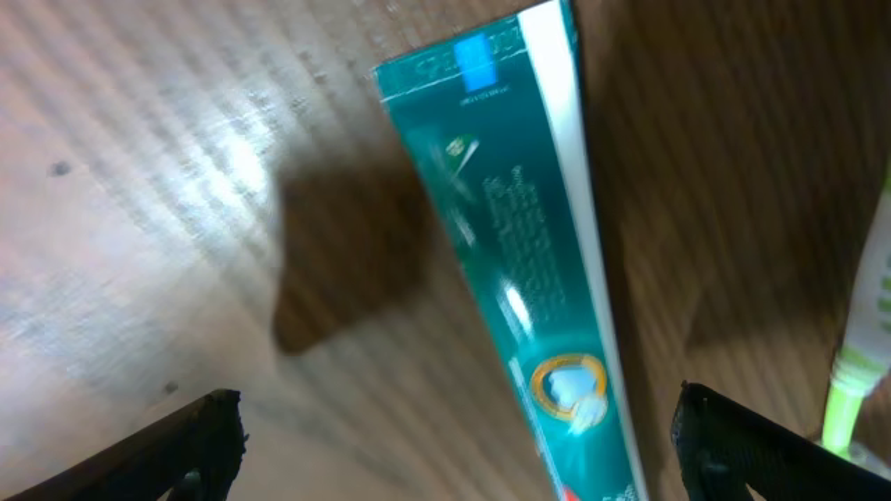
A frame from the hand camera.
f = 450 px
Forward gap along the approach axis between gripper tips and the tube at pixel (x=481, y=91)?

Around 1 centimetre to go.

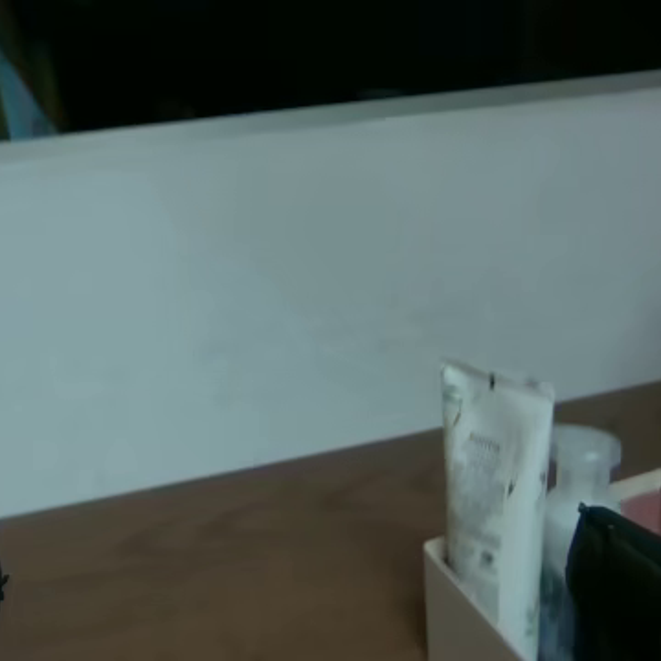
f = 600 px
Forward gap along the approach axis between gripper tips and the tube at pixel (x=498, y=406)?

Around 19 centimetres to go.

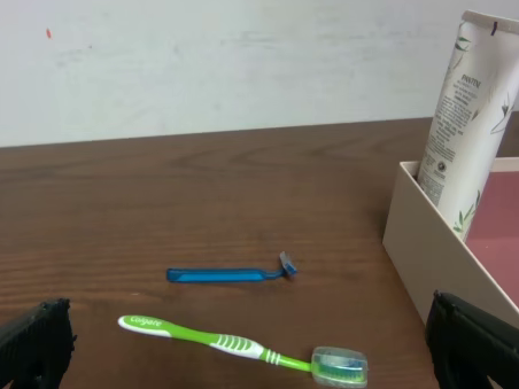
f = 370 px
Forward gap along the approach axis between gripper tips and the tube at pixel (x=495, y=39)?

Around 18 centimetres to go.

